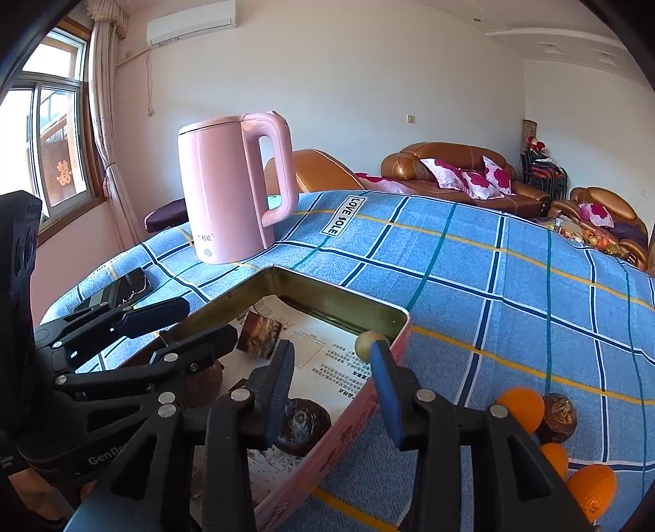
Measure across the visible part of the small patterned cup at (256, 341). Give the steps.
Physical size: about 3.7 cm
Opposite edges: (251, 357), (266, 316)
Size in the image = sqrt((266 - 251)^2 + (357 - 316)^2) = 44 px
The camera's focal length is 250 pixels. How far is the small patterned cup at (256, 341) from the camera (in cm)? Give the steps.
Depth = focal length * physical size / size in the image = 250 * 3.7 / 44 = 21.0 cm
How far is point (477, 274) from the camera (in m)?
0.256
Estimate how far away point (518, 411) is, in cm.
11.1
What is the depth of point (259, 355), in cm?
19.6
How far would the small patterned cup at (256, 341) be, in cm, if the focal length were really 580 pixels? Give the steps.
Depth = focal length * physical size / size in the image = 580 * 3.7 / 44 = 48.8 cm
